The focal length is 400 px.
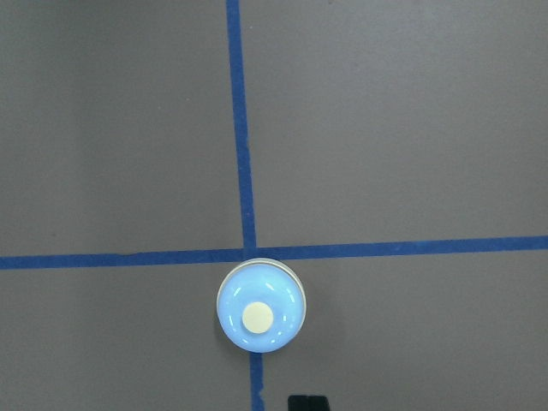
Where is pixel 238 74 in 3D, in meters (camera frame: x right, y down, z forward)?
(-0.027, -0.097, 0.296)

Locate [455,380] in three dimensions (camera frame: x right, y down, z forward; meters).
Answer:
(0.132, 0.129, 0.287)

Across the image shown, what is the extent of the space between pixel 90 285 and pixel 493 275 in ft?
0.982

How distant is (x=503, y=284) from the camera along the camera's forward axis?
285 mm

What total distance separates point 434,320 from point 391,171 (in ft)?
0.370

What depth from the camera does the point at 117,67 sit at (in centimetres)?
30.1

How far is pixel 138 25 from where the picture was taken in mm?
300

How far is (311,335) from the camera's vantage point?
292 millimetres

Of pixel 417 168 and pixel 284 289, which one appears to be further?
pixel 417 168

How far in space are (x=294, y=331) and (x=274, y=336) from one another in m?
0.015

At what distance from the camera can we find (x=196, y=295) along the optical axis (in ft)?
0.971

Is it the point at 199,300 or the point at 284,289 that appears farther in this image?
the point at 199,300

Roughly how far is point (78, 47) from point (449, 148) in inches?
11.40

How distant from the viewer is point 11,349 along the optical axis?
0.996 feet

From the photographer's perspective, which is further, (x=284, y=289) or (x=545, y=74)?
(x=545, y=74)

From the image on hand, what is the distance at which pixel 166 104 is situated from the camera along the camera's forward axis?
29.8 centimetres

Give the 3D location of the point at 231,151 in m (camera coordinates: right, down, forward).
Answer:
(-0.032, -0.040, 0.296)

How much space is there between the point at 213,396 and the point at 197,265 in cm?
9.8

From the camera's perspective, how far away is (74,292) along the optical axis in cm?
30.1

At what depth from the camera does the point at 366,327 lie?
29.0 cm

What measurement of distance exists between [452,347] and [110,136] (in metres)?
0.299
